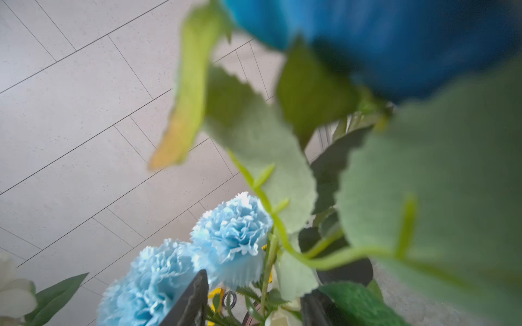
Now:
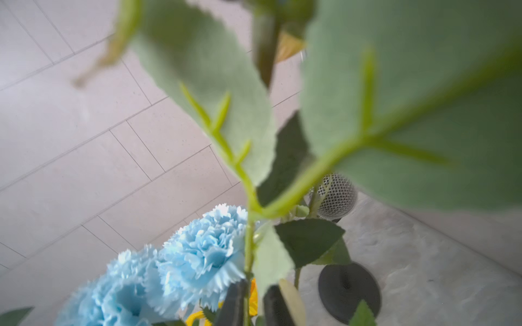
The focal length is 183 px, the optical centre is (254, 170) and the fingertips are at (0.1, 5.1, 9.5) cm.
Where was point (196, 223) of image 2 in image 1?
[220, 211]
